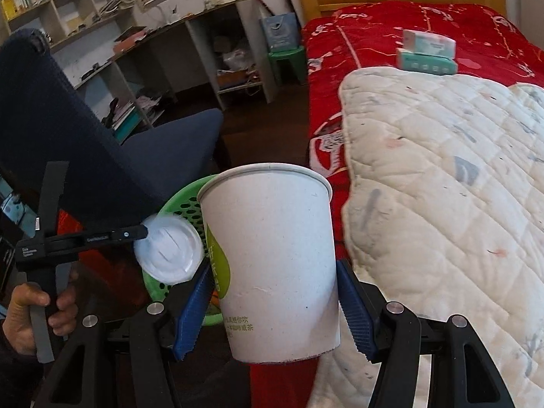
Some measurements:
i need to know: does the paper cup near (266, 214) go farther from the camera or closer to the camera when it's moved to the green basket near (184, 203)? Answer: Farther.
To be at the paper cup, must the lid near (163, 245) go farther from the camera or closer to it? Answer: Closer.
Look at the green basket near (184, 203): is the paper cup to its left or its right in the photo? Answer: Right.
If the robot picked up the paper cup, would it need to carry it left or right to reach the lid? Answer: Left.
